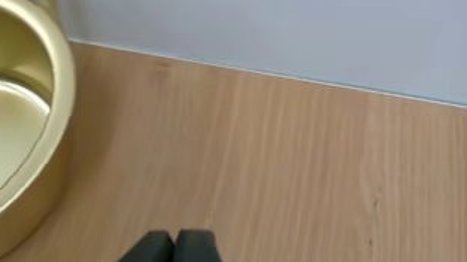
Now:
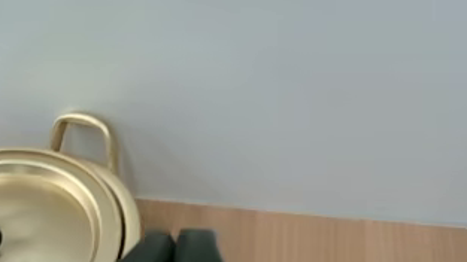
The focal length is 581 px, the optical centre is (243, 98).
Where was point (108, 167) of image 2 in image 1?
[42, 5]
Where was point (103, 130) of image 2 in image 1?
out of view
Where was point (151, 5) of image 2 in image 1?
out of view
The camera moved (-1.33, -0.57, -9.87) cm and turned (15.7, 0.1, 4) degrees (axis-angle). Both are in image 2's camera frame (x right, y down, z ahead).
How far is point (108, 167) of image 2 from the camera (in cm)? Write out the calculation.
Match in image 1: (42, 5)
Lens distortion: small
Without the rotation = (42, 5) rotated by (-15.7, -0.1, -4) degrees = (41, 179)
Shift in x = 41 − 108 = -67 px
Pixels from centre = 41 − 243 = -202 px
Depth = (focal length × move right − pixels from centre × move ahead) ÷ shift = (581 × (-1.33) − (-202) × (-9.87)) ÷ (-67) = (-772.73 − 1993.74) ÷ (-67) = -2766.47 ÷ (-67) = 41.3 cm
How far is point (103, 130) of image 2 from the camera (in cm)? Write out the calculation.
Match in image 1: out of view, so can't triangulate
Depth by eye ≈ 40.5 cm
